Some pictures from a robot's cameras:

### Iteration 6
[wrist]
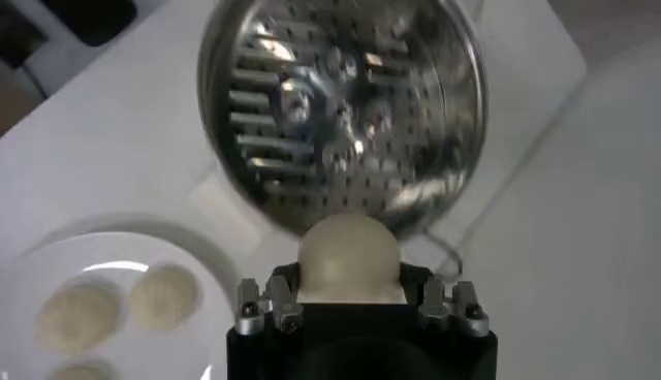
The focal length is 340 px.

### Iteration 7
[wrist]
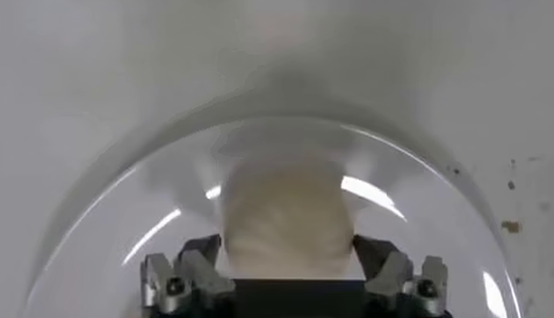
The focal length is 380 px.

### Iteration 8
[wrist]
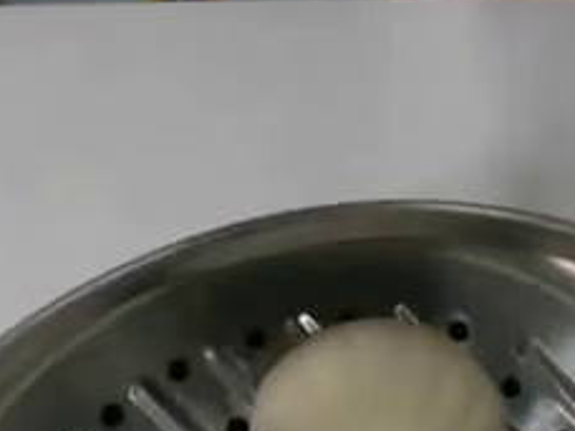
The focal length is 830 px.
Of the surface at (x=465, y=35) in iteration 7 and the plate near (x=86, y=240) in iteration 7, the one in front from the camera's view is the plate near (x=86, y=240) in iteration 7.
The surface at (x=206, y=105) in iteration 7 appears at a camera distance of 244 millimeters.
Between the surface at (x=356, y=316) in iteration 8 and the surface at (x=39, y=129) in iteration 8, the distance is 207 millimeters.
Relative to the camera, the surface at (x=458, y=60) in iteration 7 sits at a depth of 266 millimeters.
